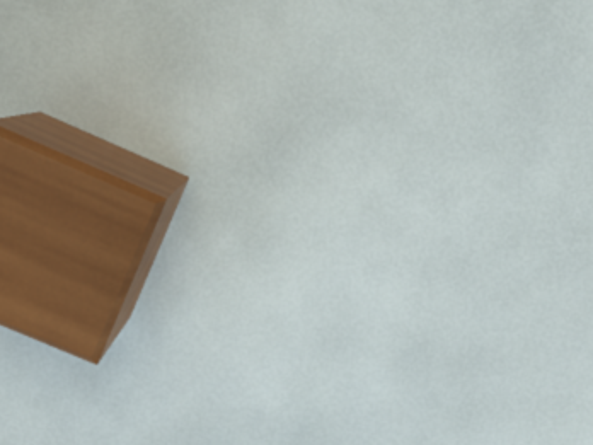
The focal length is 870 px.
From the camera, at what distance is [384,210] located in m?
0.19

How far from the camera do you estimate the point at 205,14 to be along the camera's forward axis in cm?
18.7

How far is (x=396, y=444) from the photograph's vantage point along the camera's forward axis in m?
0.20

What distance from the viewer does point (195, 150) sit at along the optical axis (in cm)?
19.2

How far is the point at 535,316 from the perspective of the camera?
0.20 metres

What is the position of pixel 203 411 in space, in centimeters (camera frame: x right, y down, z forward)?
(-2.2, 4.4, 20.2)

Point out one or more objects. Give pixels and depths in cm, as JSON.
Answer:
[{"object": "cube", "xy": [53, 232], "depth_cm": 15.9}]

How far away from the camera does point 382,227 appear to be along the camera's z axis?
194mm

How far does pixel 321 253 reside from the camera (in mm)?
196

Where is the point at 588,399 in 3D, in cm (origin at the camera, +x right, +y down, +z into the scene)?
(6.9, 4.2, 20.1)

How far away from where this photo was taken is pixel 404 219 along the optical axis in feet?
0.64
